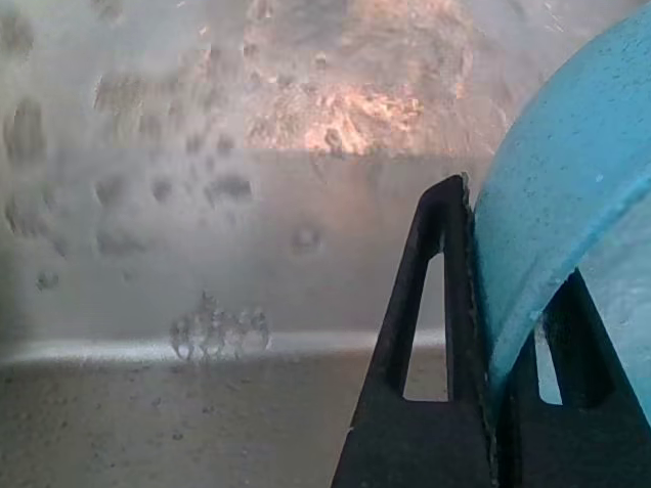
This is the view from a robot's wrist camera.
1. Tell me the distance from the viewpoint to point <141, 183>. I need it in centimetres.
Point <141, 183> sits about 34.9 centimetres away.
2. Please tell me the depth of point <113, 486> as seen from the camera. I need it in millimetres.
Close to 309 millimetres.
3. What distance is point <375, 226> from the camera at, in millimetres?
About 385 millimetres from the camera.
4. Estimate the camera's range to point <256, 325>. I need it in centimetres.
Somewhere near 38.7 centimetres.
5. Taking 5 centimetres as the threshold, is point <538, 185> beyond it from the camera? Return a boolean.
True
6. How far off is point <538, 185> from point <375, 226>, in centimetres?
Roughly 29.5 centimetres in a straight line.
